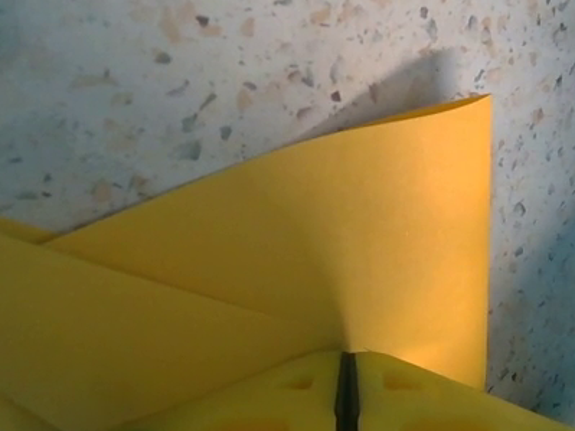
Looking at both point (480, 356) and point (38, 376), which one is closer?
point (38, 376)

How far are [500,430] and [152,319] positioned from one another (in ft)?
0.143

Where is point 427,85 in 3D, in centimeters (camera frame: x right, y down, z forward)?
(2.2, -2.1, 8.7)

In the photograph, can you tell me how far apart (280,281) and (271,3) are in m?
0.038

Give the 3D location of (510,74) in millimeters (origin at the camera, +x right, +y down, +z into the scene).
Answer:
(41, -26, 98)

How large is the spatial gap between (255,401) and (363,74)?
4.7cm

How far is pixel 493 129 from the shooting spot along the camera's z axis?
100 mm

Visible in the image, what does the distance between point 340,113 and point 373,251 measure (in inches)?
0.92

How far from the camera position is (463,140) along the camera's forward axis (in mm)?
92

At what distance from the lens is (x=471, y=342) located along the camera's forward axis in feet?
0.372

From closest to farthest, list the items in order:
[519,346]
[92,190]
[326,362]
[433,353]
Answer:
[92,190] < [326,362] < [433,353] < [519,346]

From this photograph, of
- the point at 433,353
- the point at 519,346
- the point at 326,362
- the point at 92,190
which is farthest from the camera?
the point at 519,346

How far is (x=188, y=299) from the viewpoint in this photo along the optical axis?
0.073 metres

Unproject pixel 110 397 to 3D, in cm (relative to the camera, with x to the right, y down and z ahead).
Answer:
(-2.1, 2.2, 7.2)

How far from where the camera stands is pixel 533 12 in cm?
9.6

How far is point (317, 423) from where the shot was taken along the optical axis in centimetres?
6.9

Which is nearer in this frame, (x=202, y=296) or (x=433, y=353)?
(x=202, y=296)

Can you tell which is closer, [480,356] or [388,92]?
[388,92]

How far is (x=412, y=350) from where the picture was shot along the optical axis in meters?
0.102

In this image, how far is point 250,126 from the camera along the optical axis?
0.072 meters

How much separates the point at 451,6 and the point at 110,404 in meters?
0.074

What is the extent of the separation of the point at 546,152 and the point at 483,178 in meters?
0.024

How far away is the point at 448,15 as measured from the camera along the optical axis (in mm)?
85
